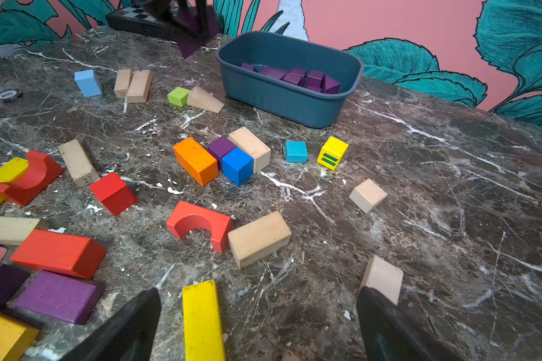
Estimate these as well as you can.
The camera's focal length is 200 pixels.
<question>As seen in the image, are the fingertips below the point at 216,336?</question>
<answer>No.</answer>
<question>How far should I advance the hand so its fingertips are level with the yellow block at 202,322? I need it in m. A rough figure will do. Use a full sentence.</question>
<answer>The approach-axis offset between the TCP and the yellow block at 202,322 is 0.04 m.</answer>
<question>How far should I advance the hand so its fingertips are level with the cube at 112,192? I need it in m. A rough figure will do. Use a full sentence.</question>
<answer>The approach-axis offset between the TCP and the cube at 112,192 is 0.13 m.</answer>
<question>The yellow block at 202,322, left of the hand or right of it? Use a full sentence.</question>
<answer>Relative to the gripper, the yellow block at 202,322 is on the left.</answer>
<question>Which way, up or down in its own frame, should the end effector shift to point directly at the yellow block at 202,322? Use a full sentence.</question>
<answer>To aim directly at the yellow block at 202,322, the end effector must shift, in its own frame, down.</answer>
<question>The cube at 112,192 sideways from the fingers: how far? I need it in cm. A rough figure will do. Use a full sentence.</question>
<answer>Measured sideways from the fingers, the position of the cube at 112,192 is 16 cm to the left.</answer>
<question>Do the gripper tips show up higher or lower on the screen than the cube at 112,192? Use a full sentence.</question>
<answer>The gripper tips are lower in the photo.</answer>
